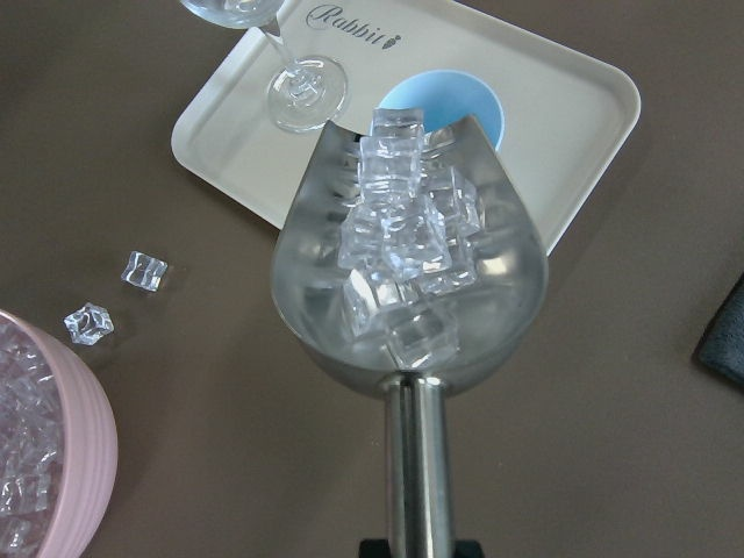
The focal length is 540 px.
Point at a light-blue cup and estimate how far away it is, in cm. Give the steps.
Location: (460, 101)
Opposite edges: (392, 89), (504, 115)
Size in the image = √((504 − 392)² + (115 − 89)²) = 115 px
Physical size ≈ 6.7 cm
Distance from the camera = focal length × physical size / size in the image = 540 × 6.7 / 115 = 31.5 cm
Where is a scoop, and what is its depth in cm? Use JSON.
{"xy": [309, 291], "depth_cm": 15.4}
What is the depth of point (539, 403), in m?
0.330
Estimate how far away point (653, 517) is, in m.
0.300
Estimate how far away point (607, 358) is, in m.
0.328
